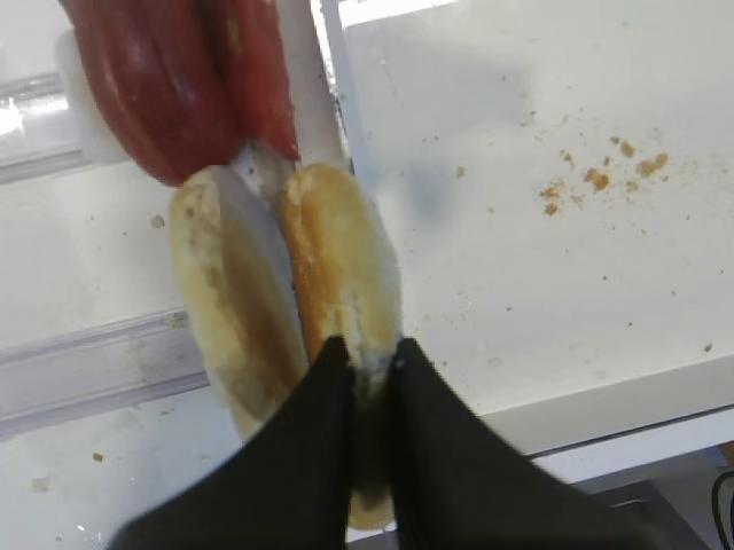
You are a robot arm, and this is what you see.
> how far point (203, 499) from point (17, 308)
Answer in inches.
8.3 inches.
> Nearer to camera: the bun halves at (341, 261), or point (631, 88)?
The bun halves at (341, 261).
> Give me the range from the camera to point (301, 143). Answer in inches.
8.9 inches.
